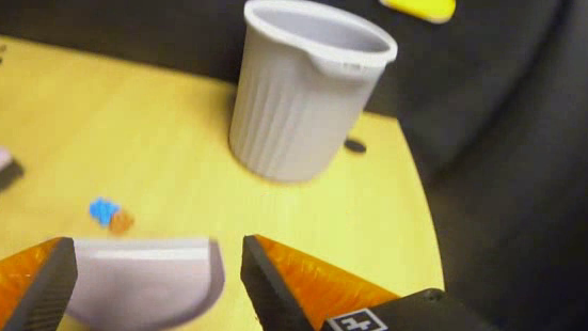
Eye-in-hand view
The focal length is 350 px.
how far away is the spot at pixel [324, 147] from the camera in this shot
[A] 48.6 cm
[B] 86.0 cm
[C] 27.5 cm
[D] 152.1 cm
[A] 48.6 cm
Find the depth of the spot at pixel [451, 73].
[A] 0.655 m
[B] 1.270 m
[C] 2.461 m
[A] 0.655 m
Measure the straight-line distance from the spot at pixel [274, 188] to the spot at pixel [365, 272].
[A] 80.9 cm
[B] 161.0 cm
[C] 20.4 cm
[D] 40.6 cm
[C] 20.4 cm
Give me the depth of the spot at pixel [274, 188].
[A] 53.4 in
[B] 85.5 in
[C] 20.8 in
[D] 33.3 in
[C] 20.8 in
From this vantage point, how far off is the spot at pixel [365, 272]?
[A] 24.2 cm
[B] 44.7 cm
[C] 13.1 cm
[B] 44.7 cm
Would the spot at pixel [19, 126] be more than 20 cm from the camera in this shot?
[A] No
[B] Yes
[B] Yes
